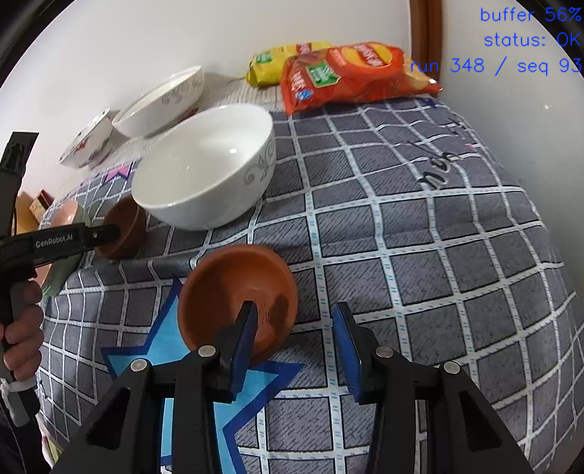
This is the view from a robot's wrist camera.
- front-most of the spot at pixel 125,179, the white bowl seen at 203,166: the white bowl seen at 203,166
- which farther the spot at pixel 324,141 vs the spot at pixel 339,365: the spot at pixel 324,141
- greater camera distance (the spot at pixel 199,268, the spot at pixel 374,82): the spot at pixel 374,82
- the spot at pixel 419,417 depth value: 85 mm
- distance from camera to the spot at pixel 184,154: 195 mm
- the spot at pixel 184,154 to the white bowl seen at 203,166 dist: 24 mm
